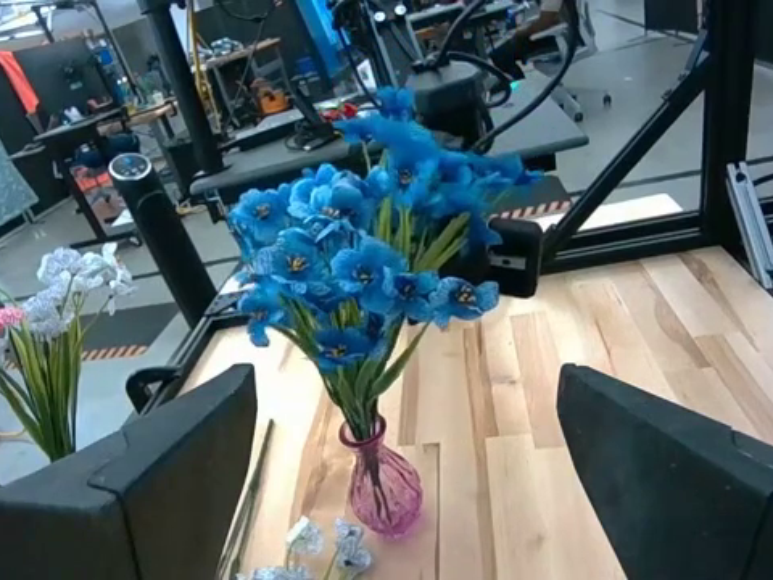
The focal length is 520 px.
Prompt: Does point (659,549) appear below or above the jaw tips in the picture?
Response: below

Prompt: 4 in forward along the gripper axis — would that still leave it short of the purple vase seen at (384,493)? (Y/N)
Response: Y

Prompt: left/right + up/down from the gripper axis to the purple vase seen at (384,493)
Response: right 0.2 in, down 9.2 in

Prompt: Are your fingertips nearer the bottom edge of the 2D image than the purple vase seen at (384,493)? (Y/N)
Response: N

